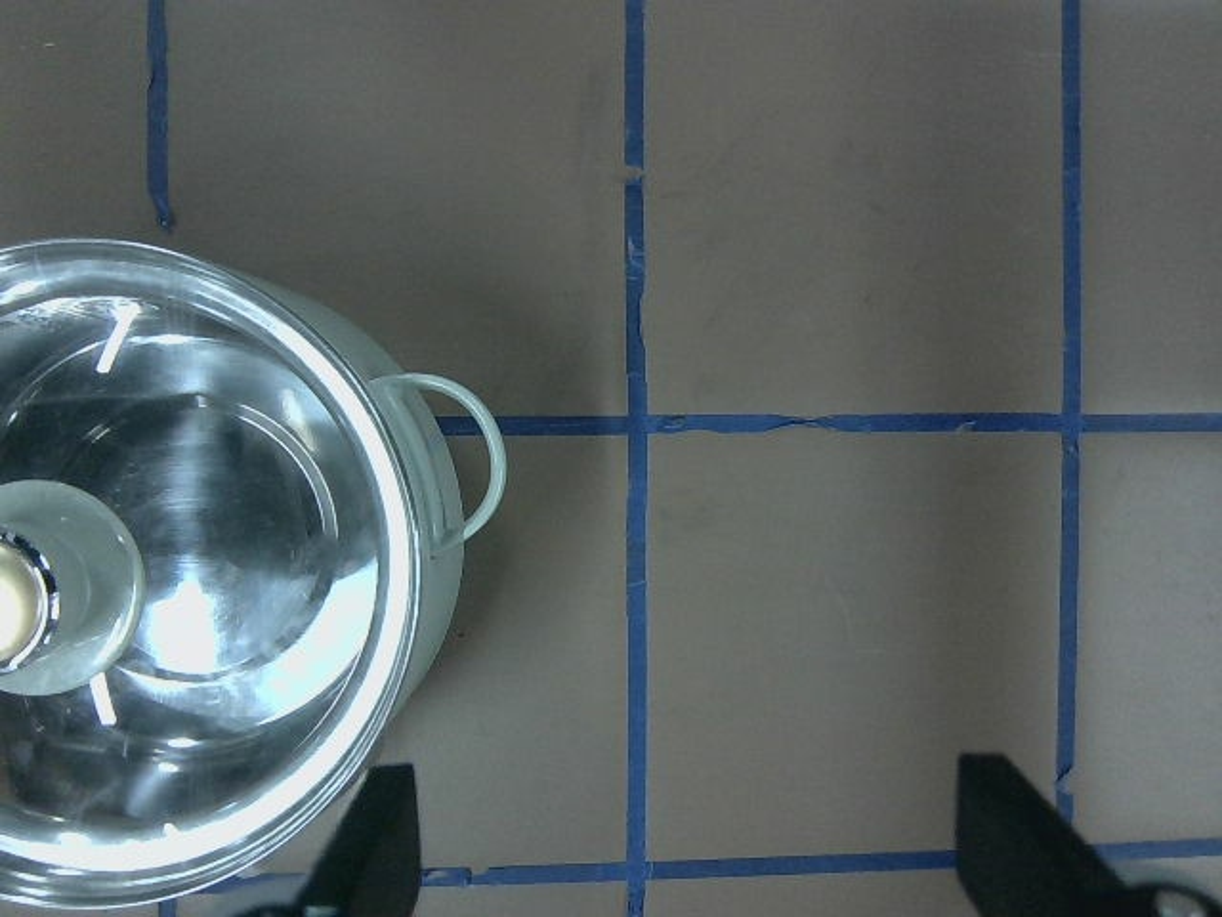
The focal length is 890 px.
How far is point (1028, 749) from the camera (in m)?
0.479
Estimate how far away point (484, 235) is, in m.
0.457
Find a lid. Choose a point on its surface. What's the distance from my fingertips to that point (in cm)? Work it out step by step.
Where the fingertips would meet: pixel (680, 778), depth ~ 16.0 cm
Lid: pixel (210, 572), depth ~ 42.0 cm
Ahead = object depth - fingertip depth = 42.0 - 16.0 = 26.0 cm
Right of the fingertips ~ -20.3 cm
Down from the fingertips ~ -0.4 cm
Distance = sqrt(ahead**2 + right**2 + down**2) = sqrt(26.0**2 + (-20.3)**2 + (-0.4)**2) = 33.0 cm
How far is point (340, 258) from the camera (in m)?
0.454
